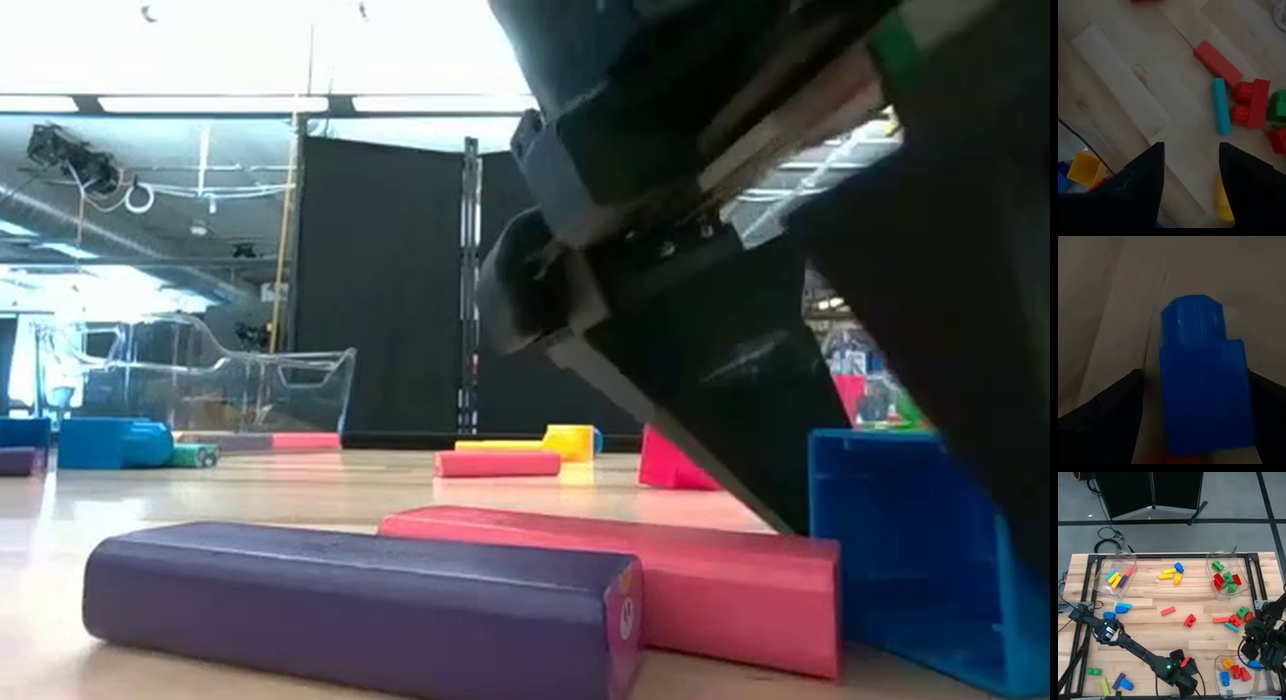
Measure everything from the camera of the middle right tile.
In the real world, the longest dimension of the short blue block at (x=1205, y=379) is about 5.8 centimetres.
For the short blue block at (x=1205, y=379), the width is 3.1 centimetres.
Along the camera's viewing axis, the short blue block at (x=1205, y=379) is 8.0 centimetres out.
